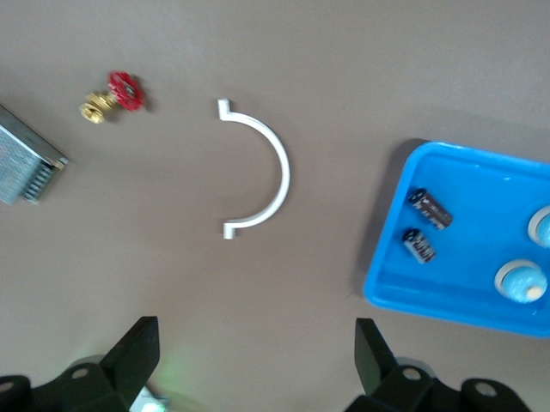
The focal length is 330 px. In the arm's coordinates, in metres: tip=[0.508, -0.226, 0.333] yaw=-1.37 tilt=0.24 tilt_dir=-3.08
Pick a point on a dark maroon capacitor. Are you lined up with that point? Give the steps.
Dark maroon capacitor: pixel (421, 199)
Where the gripper would land: (277, 178)
Offset right in the image ≈ 0.198 m
Offset up in the image ≈ -0.025 m
Image right, in the arm's axes = (cos(yaw), sin(yaw)) = (cos(-1.37), sin(-1.37)) = (0.199, -0.980)
Image up, in the arm's axes = (-sin(yaw), cos(yaw)) = (0.980, 0.199)
Move = offset right * image right + offset up * image up = 0.198 * (0.199, -0.980) + (-0.025) * (0.980, 0.199) = (0.015, -0.199) m
Target = tip + move = (0.508, -0.226) + (0.015, -0.199) = (0.523, -0.425) m
Distance to move = sqrt(0.015^2 + (-0.199)^2) = 0.200 m
Lined up (within 0.02 m)? 0.200 >= 0.02, so no
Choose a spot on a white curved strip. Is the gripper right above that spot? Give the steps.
White curved strip: pixel (226, 115)
Where the gripper would land: (277, 178)
Offset right in the image ≈ -0.064 m
Offset up in the image ≈ 0.092 m
Image right, in the arm's axes = (cos(yaw), sin(yaw)) = (cos(-1.37), sin(-1.37)) = (0.199, -0.980)
Image up, in the arm's axes = (-sin(yaw), cos(yaw)) = (0.980, 0.199)
Move = offset right * image right + offset up * image up = -0.064 * (0.199, -0.980) + 0.092 * (0.980, 0.199) = (0.077, 0.081) m
Target = tip + move = (0.508, -0.226) + (0.077, 0.081) = (0.585, -0.145) m
Distance to move = sqrt(0.077^2 + 0.081^2) = 0.112 m
Lined up (within 0.02 m)? 0.112 >= 0.02, so no
